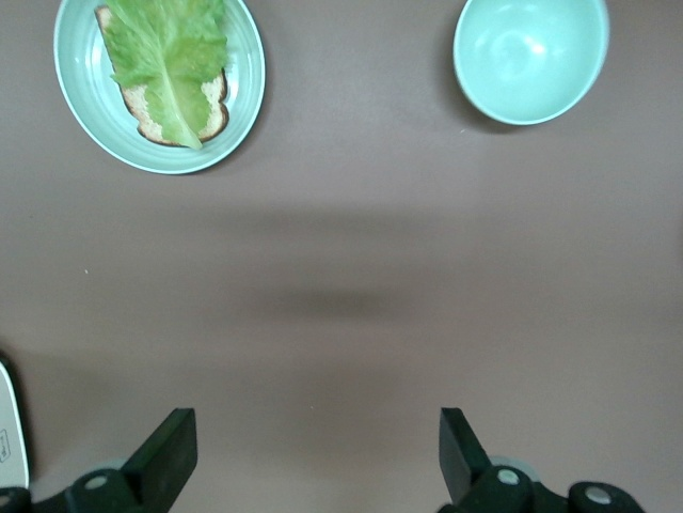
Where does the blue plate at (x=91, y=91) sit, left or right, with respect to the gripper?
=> Left
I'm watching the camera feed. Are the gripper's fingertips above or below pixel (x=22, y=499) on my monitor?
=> Above
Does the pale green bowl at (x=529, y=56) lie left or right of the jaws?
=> Right
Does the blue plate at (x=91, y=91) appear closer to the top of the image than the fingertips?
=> Yes
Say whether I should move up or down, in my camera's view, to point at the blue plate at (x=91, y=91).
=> Up
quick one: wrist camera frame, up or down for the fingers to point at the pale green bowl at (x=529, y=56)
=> Up
